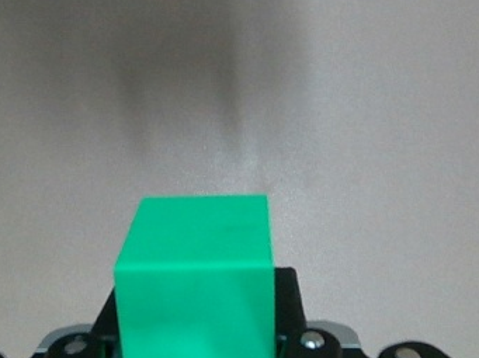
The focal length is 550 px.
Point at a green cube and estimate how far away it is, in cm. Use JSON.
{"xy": [194, 266], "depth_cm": 12.1}
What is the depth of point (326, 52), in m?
0.25
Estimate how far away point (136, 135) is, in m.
0.25
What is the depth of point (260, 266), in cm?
12.0
